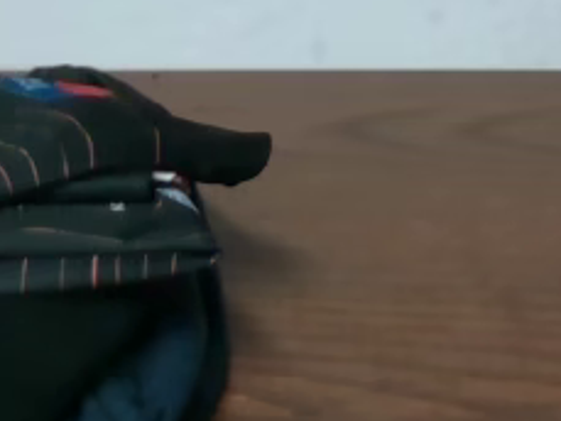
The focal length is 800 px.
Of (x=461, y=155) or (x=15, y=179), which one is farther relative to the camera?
(x=461, y=155)

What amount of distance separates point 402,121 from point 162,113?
0.27m

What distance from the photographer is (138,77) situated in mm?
631

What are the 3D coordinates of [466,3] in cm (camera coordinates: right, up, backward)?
(13.7, 15.3, -57.2)

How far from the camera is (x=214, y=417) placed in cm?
32.9

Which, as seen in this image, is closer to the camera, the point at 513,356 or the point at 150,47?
the point at 513,356

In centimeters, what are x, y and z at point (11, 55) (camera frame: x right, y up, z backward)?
(-20.5, 12.1, -65.6)

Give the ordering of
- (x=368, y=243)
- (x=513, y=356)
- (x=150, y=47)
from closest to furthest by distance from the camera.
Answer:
(x=513, y=356) → (x=368, y=243) → (x=150, y=47)

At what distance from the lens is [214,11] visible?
607 millimetres

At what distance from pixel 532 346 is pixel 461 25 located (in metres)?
0.31

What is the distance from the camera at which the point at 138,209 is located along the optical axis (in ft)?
0.86

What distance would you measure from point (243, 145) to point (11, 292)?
3.80 inches

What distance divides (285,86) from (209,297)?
1.007 ft

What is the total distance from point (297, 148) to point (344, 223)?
0.312 ft

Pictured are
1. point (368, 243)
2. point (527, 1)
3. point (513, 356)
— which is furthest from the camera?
point (527, 1)

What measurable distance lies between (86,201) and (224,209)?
202 millimetres

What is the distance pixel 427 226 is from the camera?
429 millimetres

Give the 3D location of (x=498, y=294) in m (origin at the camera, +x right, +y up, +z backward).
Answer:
(0.105, -0.041, -0.375)

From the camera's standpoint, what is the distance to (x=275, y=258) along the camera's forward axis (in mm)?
418

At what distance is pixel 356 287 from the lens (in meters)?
0.39

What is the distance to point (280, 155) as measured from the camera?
510mm

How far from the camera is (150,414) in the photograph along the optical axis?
270mm

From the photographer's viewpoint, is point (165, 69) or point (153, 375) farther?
point (165, 69)
